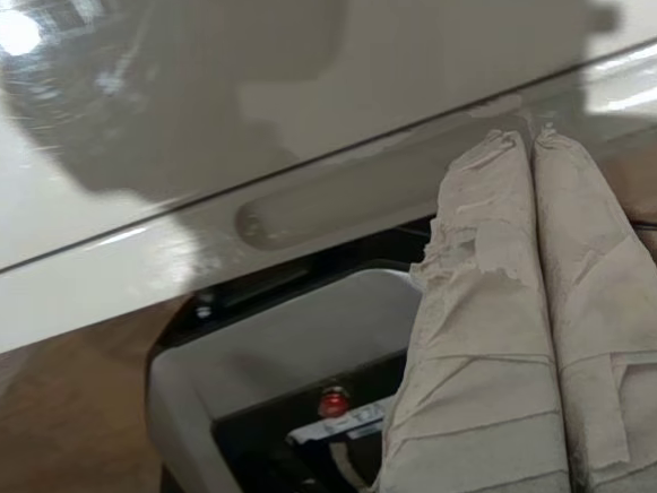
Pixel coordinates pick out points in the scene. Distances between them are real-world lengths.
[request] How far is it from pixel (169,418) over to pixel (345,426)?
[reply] 16.7 cm
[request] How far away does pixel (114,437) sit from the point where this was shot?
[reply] 119.6 cm
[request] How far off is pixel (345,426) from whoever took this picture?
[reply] 70.8 cm
